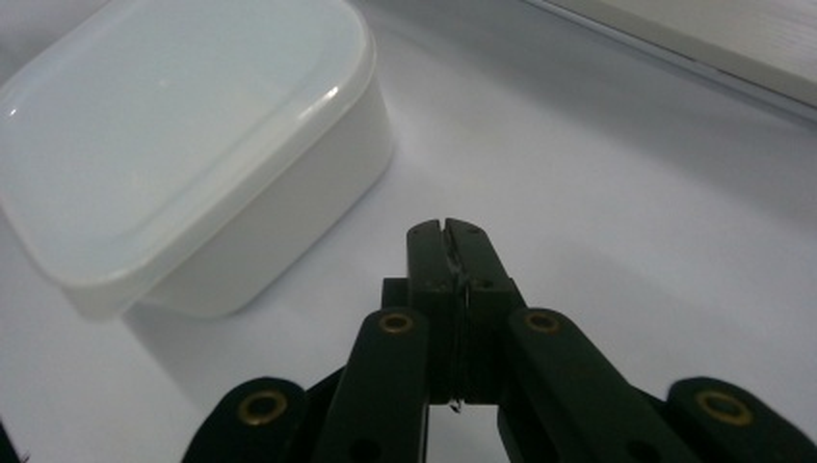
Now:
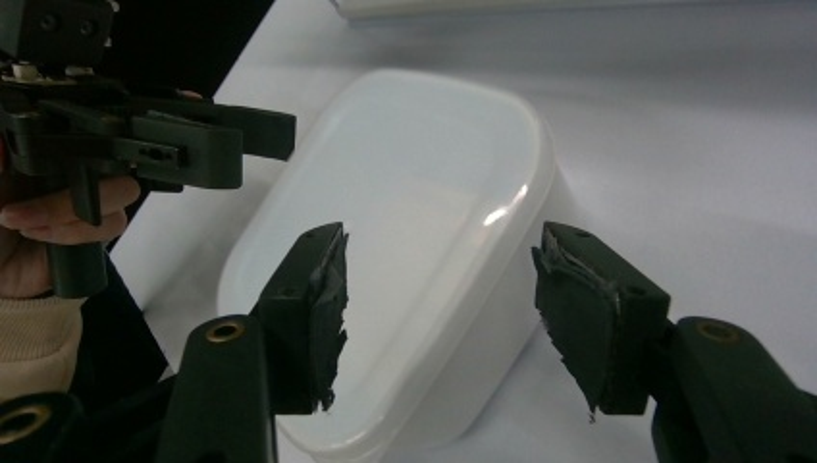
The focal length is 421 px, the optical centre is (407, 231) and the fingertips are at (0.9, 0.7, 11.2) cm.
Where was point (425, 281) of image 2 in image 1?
[220, 154]
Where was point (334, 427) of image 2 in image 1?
[89, 262]
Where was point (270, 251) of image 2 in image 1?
[50, 100]
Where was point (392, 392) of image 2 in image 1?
[159, 241]
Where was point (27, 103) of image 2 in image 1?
out of view
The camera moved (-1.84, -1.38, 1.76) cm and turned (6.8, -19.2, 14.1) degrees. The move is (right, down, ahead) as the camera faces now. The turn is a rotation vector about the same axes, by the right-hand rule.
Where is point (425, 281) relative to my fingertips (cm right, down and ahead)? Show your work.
Same point in image 1: (220, 154)
Lens distortion: small
Without the rotation = (220, 154) rotated by (-6.8, 19.2, -14.1) degrees = (366, 236)
Disparity in x = 366 - 425 = -59 px
Pixels from centre = 366 - 407 = -41 px
Depth = (focal length · move right - pixels from centre · move ahead) / disparity = (421 · (-1.84) - (-41) · 1.76) / (-59) = (-774.64 - (-72.16)) / (-59) = -702.48 / (-59) = 11.9 cm
Right of the camera = (x - centre x) · depth / focal length = (425 - 407) · 11.9 / 421 = 0.5 cm
Down from the camera = (y - centre y) · depth / focal length = (281 - 231) · 11.9 / 421 = 1.4 cm
Offset = (right, down, depth) - fingertips = (0.5, 1.4, 11.9) - (0.9, 0.7, 11.2) = (-0.4, 0.7, 0.7) cm
Would closing now pinch that exact spot? yes
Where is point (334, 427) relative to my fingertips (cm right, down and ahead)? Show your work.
Same point in image 1: (89, 262)
Lens distortion: small
Without the rotation = (89, 262) rotated by (-6.8, 19.2, -14.1) degrees = (285, 354)
Disparity in y = 354 - 427 = -73 px
Pixels from centre = 354 - 231 = 123 px
Depth = (focal length · move down - pixels from centre · move ahead) / disparity = (421 · (-1.38) - 123 · 1.76) / (-73) = (-580.98 - 216.48) / (-73) = -797.46 / (-73) = 10.9 cm
Right of the camera = (x - centre x) · depth / focal length = (334 - 407) · 10.9 / 421 = -1.9 cm
Down from the camera = (y - centre y) · depth / focal length = (427 - 231) · 10.9 / 421 = 5.1 cm
Offset = (right, down, depth) - fingertips = (-1.9, 5.1, 10.9) - (0.9, 0.7, 11.2) = (-2.8, 4.4, -0.3) cm
Would closing now pinch that exact spot? no
